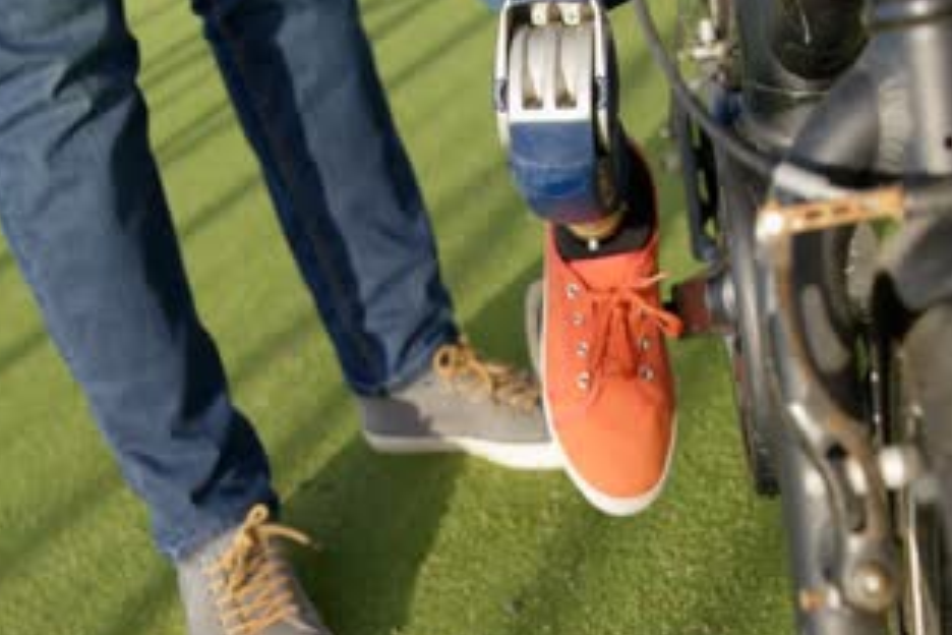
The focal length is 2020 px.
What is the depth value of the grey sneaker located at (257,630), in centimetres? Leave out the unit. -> 175.3
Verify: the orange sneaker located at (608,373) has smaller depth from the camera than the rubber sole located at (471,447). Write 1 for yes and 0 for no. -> 1
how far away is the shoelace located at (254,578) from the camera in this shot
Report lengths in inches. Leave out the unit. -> 70.5
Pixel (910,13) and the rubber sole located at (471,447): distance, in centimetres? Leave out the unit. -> 91.8
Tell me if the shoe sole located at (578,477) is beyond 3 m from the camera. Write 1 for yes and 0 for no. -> 0
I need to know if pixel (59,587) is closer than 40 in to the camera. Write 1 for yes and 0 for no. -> 0
